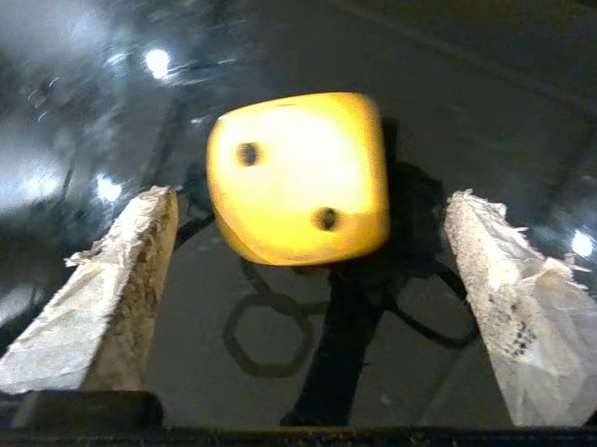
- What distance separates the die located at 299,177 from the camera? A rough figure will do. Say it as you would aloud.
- twelve centimetres
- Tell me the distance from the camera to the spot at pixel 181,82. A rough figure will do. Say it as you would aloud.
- seventeen centimetres
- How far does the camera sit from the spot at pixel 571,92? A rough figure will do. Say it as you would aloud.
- fifteen centimetres
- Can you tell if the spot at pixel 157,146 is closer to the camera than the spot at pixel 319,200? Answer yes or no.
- no
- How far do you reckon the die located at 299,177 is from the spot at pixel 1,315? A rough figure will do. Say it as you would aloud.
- nineteen centimetres
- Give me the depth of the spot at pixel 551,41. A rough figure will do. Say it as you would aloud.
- fifteen centimetres
